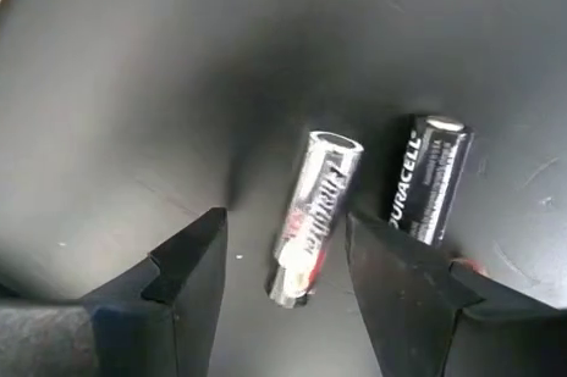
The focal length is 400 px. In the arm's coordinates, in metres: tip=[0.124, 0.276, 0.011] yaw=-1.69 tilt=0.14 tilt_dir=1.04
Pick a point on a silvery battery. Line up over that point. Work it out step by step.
Silvery battery: pixel (313, 217)
Going straight down, the gripper lands at: (288, 229)
Offset right in the image ≈ 0.006 m
Offset up in the image ≈ 0.005 m
Image right, in the arm's axes = (cos(yaw), sin(yaw)) = (cos(-1.69), sin(-1.69)) = (-0.119, -0.993)
Image up, in the arm's axes = (-sin(yaw), cos(yaw)) = (0.993, -0.119)
Move = offset right · image right + offset up · image up = 0.006 · (-0.119, -0.993) + 0.005 · (0.993, -0.119) = (0.004, -0.007) m
Target = tip + move = (0.124, 0.276) + (0.004, -0.007) = (0.128, 0.269) m
Length of the move = √(0.004² + (-0.007)²) = 0.008 m
Lined up to begin with (within 0.02 m)? 0.008 < 0.02, so yes
